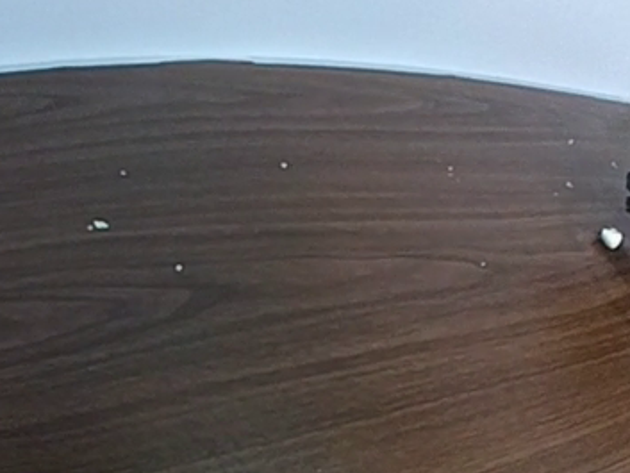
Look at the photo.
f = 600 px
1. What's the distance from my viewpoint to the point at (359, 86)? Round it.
The point at (359, 86) sits about 0.53 m away.
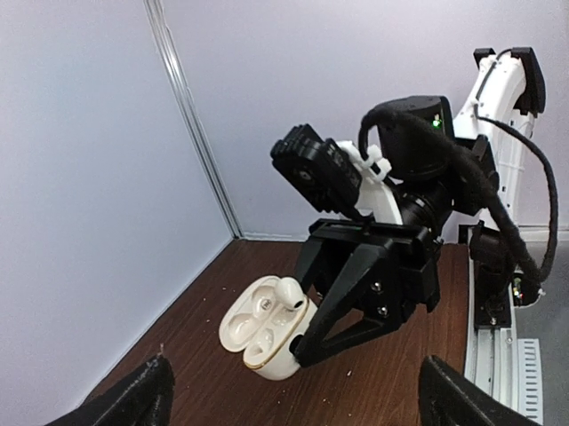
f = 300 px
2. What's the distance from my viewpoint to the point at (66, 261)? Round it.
The point at (66, 261) sits about 0.53 m away.
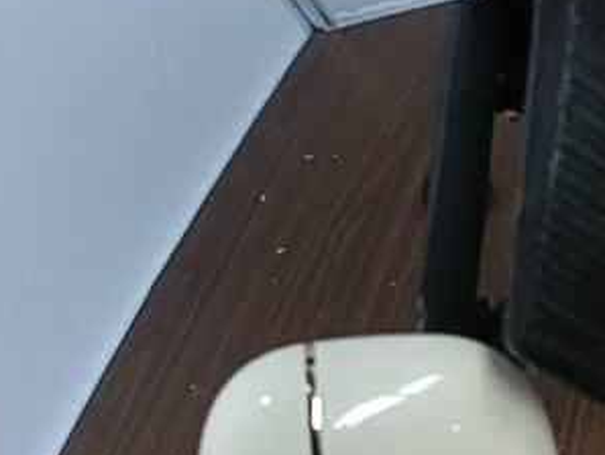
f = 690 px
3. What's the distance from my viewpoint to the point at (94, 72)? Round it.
The point at (94, 72) sits about 0.67 m away.
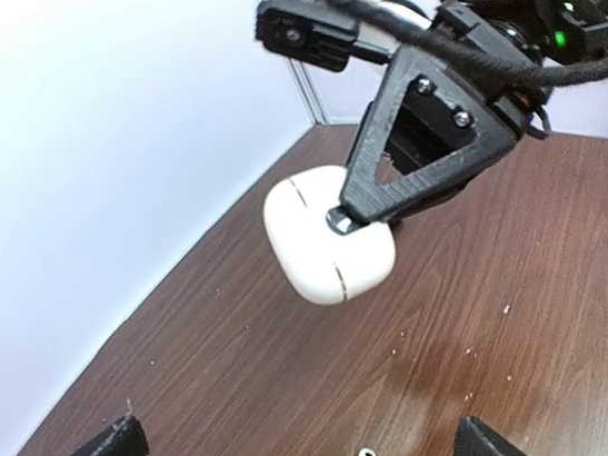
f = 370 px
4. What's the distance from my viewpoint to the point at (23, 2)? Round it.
The point at (23, 2) sits about 0.39 m away.
